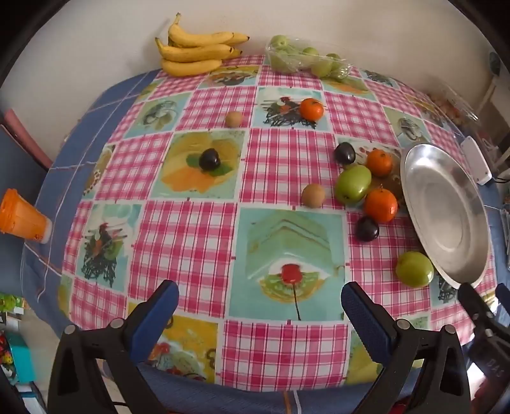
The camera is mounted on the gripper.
Prompt: If the image were rotated by four quarter turns, would the green fruit at [415, 269] sit on the left or right?
Response: right

Prompt: After a vertical flip of this frame, where would the green fruit at [415, 269] appear: left or right?
Response: right

